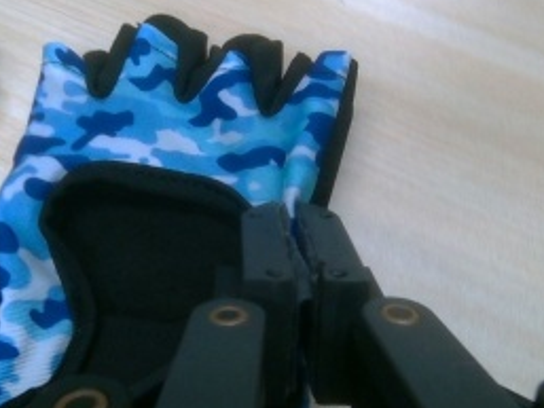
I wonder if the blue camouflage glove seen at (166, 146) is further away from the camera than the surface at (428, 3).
nope
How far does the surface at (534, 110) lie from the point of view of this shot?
14.3 cm
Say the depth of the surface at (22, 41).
14.5 cm
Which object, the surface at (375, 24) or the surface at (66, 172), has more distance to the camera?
the surface at (375, 24)
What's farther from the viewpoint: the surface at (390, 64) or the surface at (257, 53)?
the surface at (390, 64)
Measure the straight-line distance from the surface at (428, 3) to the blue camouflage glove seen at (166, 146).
10.4 cm
